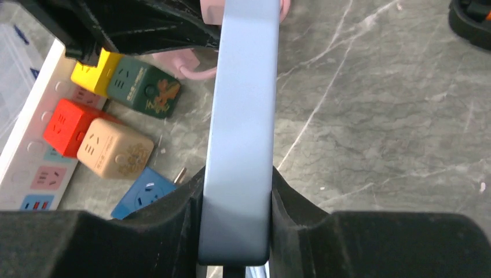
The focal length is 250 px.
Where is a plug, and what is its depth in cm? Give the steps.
Location: (143, 88)
Edges: (135, 110), (154, 67)
Size in the image = √((154 - 135)² + (110 - 67)²) = 47 px
Actual size ≈ 5.4 cm
Depth = focal length · actual size / size in the image = 250 · 5.4 / 47 = 28.7 cm
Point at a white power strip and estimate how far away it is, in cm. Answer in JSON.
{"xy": [36, 173], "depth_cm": 33.9}
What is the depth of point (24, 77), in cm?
39.1
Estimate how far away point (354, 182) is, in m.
0.242
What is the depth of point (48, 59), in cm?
31.2
